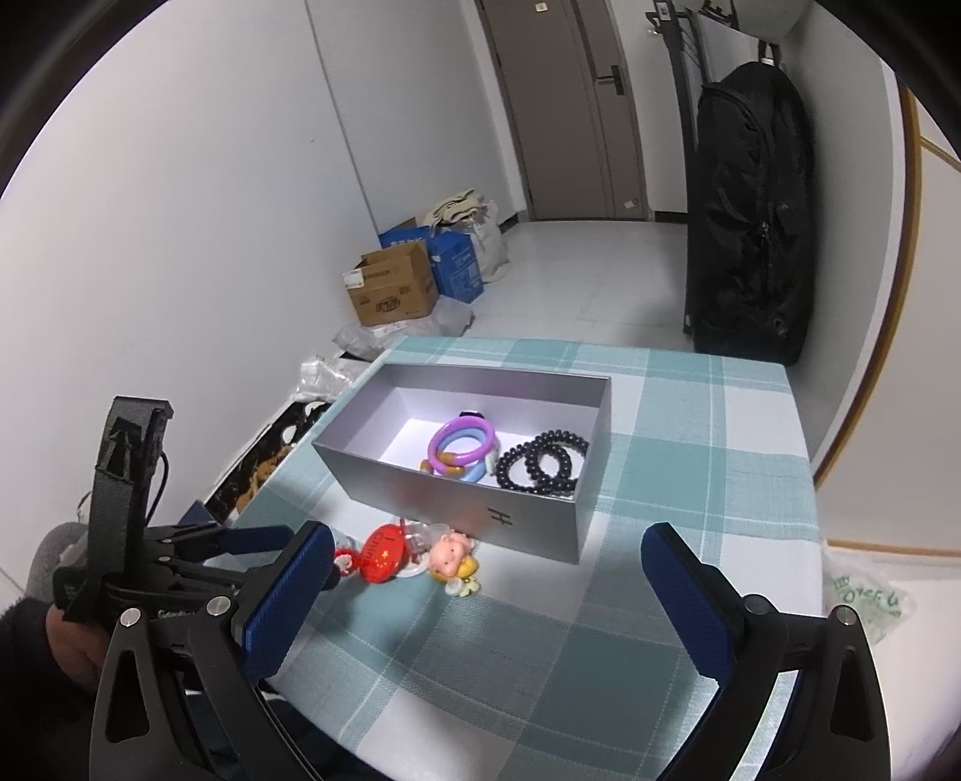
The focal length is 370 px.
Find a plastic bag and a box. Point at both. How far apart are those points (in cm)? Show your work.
Plastic bag: pixel (451, 315), depth ~ 125.5 cm
Box: pixel (375, 440), depth ~ 29.6 cm
Offset across the image ~ 37.4 cm
Depth offset = 125.5 - 29.6 = 95.9 cm
Straight-line distance = sqrt(offset across the image**2 + depth offset**2) = sqrt(37.4**2 + 95.9**2) = 102.9 cm
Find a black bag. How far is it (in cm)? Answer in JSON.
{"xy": [752, 220], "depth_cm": 29.3}
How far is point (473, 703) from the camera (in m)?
0.15
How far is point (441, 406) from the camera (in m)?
0.30
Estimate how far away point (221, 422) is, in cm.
88.9
